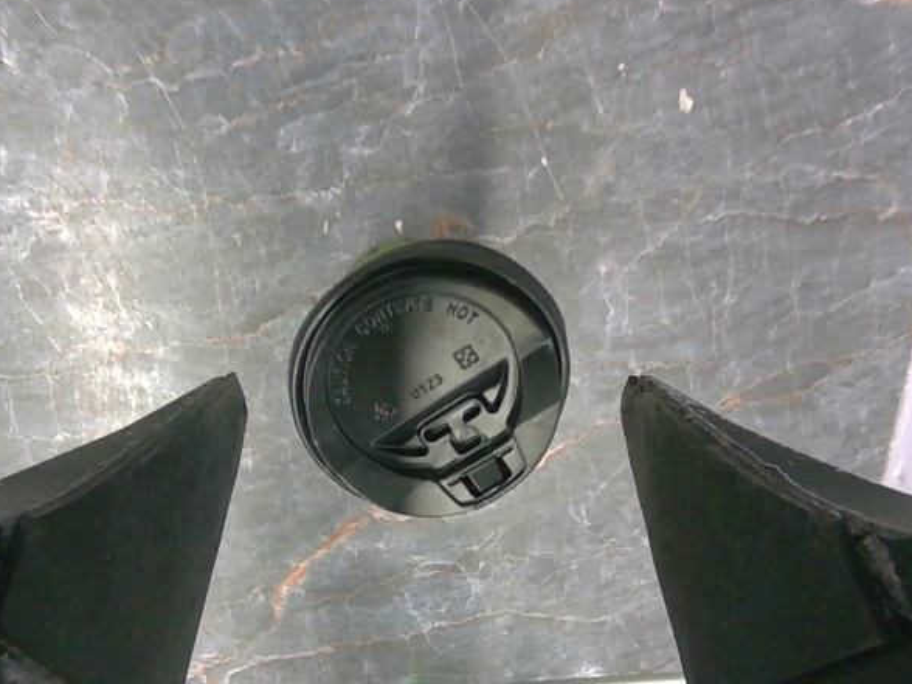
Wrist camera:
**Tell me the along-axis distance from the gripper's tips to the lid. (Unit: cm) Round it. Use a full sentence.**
The forward offset of the lid from the gripper's fingertips along the gripper's pointing direction is 4 centimetres.

